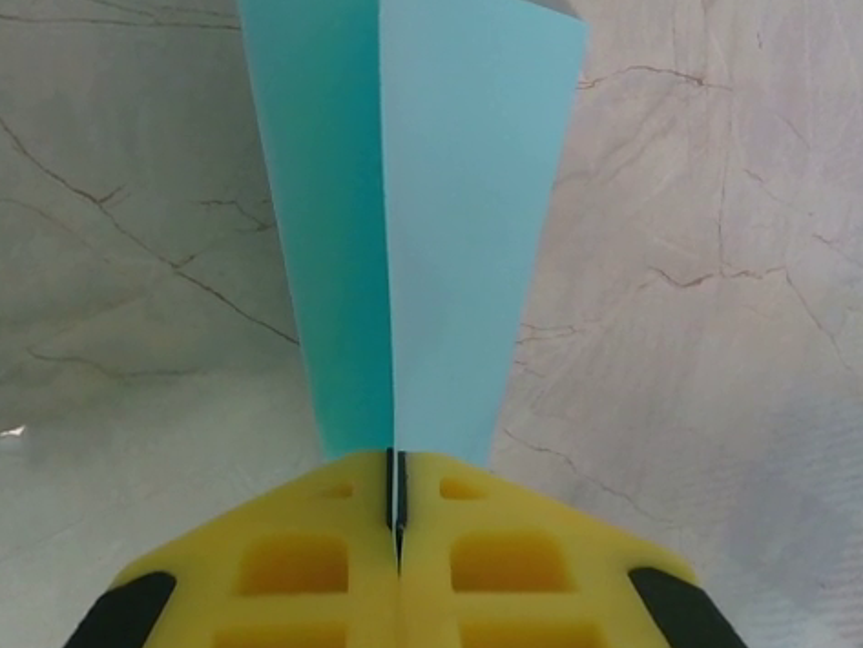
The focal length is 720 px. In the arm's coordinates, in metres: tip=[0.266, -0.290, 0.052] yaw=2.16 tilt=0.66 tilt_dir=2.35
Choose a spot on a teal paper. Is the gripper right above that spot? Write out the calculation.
Teal paper: pixel (449, 201)
Where the gripper would land: (274, 382)
Error right in the image ~ 0.037 m
Error up in the image ~ 0.023 m
Image right, in the arm's axes = (cos(yaw), sin(yaw)) = (cos(2.16), sin(2.16)) = (-0.556, 0.831)
Image up, in the arm's axes = (-sin(yaw), cos(yaw)) = (-0.831, -0.556)
Move = error right * image right + error up * image up = 0.037 * (-0.556, 0.831) + 0.023 * (-0.831, -0.556) = (-0.040, 0.018) m
Target = tip + move = (0.266, -0.290) + (-0.040, 0.018) = (0.226, -0.272) m
Length of the move = sqrt((-0.040)**2 + 0.018**2) = 0.044 m
Lined up (within 0.02 m)? 0.044 >= 0.02, so no
